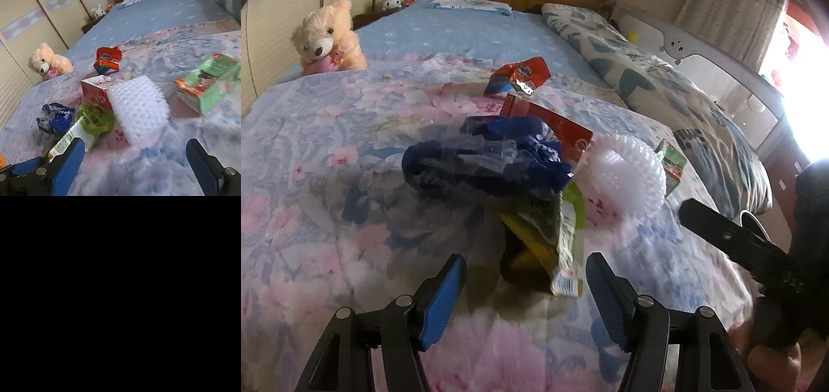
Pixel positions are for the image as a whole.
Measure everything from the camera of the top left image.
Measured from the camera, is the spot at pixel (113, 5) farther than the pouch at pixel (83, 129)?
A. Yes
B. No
A
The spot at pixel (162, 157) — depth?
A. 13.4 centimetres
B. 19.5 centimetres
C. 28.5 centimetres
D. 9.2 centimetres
A
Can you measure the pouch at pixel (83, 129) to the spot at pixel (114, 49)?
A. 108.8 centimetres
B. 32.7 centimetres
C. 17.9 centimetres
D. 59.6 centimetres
C
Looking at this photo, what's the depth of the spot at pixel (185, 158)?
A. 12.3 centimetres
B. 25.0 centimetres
A
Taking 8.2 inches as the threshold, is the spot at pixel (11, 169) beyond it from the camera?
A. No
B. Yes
A
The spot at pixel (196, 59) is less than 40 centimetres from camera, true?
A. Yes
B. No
A
